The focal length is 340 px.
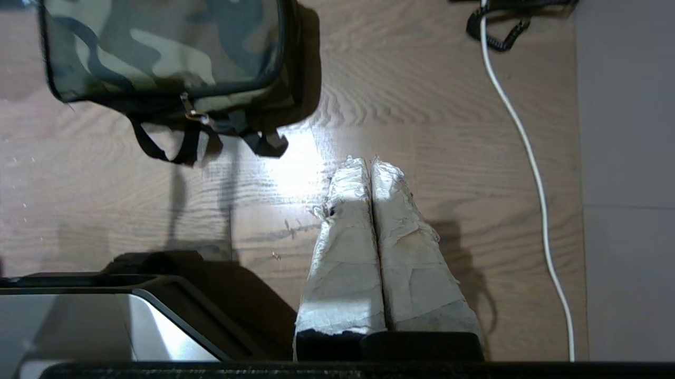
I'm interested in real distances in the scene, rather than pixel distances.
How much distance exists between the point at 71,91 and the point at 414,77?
1.644 ft

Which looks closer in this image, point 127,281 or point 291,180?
point 127,281

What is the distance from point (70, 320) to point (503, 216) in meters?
0.604

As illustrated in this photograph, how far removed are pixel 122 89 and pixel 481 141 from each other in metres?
0.541

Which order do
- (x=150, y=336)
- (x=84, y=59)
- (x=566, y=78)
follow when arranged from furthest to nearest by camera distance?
(x=566, y=78)
(x=84, y=59)
(x=150, y=336)

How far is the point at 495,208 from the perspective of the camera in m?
0.578

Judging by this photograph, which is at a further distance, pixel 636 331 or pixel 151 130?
pixel 151 130

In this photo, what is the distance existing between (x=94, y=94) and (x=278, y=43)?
24.4 cm

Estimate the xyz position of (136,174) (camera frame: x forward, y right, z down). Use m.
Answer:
(0.603, -0.361, -0.031)

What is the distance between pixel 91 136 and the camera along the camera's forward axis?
607 millimetres

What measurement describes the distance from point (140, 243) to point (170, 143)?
184mm

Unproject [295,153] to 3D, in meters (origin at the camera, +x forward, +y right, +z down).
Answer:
(0.593, -0.077, -0.065)

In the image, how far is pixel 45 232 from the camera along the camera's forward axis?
1.998 feet

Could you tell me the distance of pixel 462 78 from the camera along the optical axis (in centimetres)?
58.2

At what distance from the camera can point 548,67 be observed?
576 millimetres

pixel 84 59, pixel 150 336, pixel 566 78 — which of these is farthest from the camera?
pixel 566 78

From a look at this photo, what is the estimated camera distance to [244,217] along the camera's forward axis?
594mm

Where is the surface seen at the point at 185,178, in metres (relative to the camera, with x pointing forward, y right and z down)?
(0.599, -0.270, -0.023)

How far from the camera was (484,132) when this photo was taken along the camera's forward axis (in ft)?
1.900

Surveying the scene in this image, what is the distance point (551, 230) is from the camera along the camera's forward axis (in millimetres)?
577

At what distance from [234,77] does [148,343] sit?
0.318 metres

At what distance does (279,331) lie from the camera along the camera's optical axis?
1.941ft

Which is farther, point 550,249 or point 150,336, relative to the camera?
point 550,249
